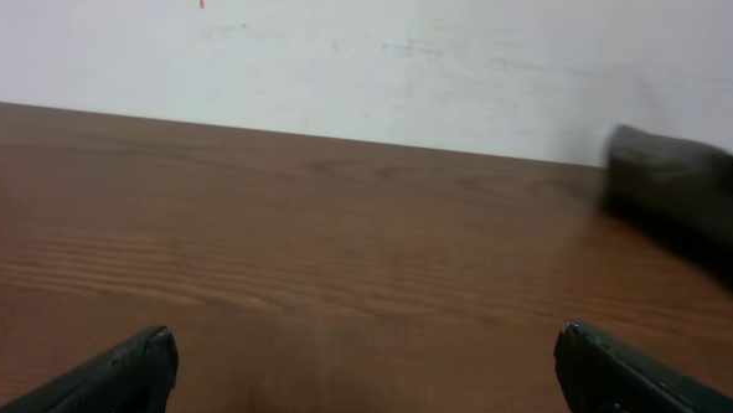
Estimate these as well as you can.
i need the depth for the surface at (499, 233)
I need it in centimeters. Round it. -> 44 cm
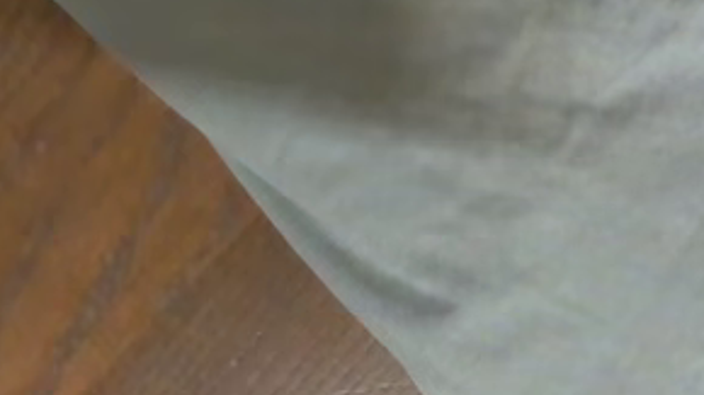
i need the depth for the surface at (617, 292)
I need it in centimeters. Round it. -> 19 cm
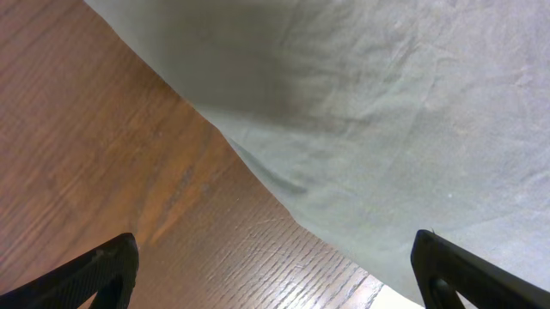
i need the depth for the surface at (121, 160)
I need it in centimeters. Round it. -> 24 cm
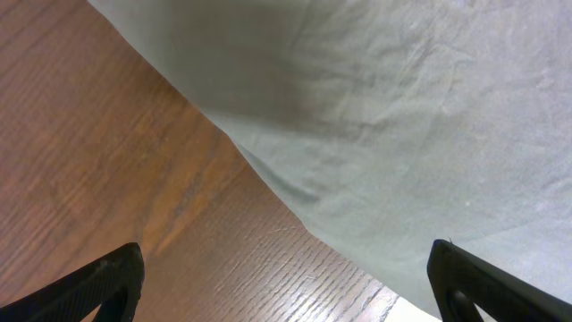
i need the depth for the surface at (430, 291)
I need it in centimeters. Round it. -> 20 cm
